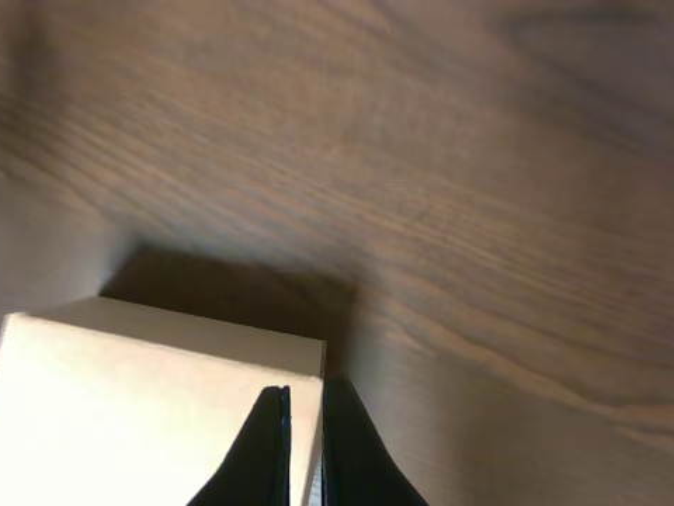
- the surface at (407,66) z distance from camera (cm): 34.5
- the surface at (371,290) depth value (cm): 35.7
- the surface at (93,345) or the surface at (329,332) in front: surface at (93,345)
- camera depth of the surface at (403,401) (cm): 36.2
